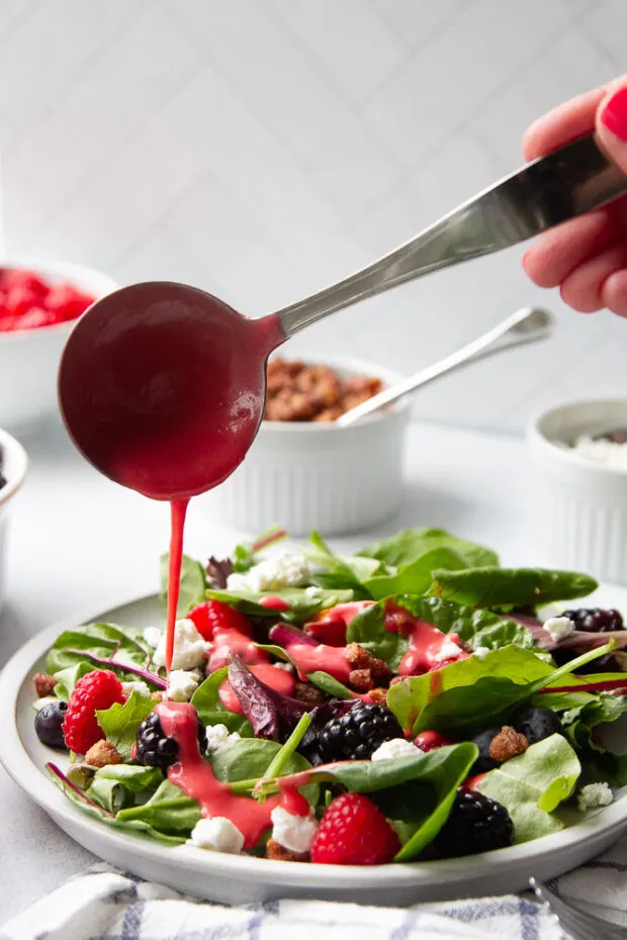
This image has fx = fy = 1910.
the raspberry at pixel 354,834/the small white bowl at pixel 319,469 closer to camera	raspberry
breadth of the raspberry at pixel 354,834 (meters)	0.022
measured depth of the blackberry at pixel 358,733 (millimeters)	538
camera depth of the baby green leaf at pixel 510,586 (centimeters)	62.1
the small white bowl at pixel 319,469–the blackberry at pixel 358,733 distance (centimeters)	23.6
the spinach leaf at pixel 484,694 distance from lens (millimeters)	546
